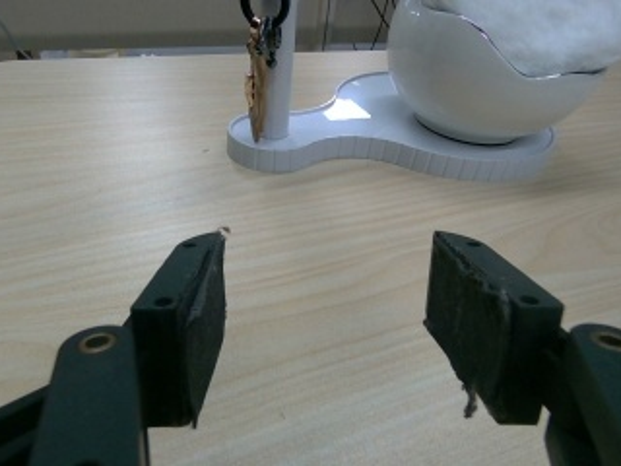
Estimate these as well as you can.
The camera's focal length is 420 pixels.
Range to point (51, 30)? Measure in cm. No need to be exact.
130 cm, roughly.
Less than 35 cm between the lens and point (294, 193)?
Yes
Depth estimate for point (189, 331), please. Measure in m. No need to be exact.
Depth: 0.07 m.
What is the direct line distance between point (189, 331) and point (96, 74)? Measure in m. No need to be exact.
Best guess: 0.37 m.
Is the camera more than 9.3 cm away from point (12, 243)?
Yes
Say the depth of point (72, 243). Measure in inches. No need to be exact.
I'd say 7 in.
